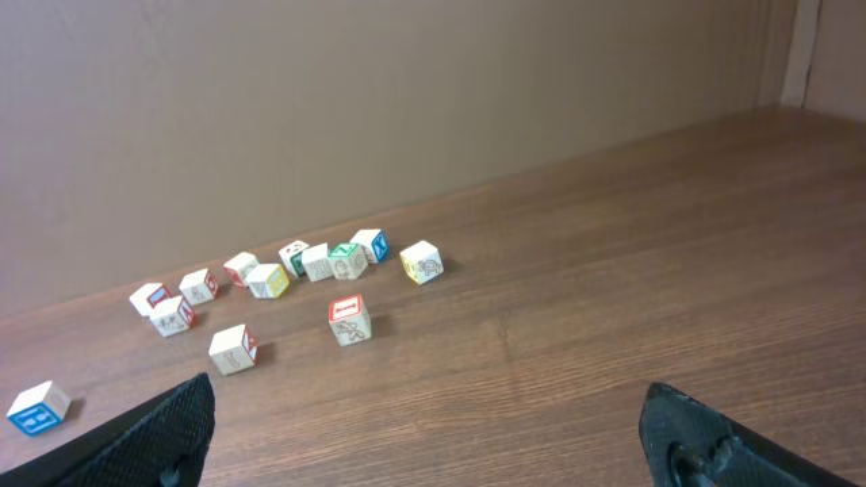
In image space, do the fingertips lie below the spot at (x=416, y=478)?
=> no
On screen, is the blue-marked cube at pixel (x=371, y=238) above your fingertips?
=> yes
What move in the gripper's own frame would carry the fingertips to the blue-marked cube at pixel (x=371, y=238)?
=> left: 6.9 centimeters; down: 13.5 centimeters; forward: 38.9 centimeters
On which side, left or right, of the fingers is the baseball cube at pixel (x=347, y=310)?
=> left
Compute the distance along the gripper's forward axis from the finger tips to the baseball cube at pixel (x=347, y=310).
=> 25.9 centimeters
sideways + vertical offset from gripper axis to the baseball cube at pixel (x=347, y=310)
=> left: 7.5 centimeters; down: 14.7 centimeters
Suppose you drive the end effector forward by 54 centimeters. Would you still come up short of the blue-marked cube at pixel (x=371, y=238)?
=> no
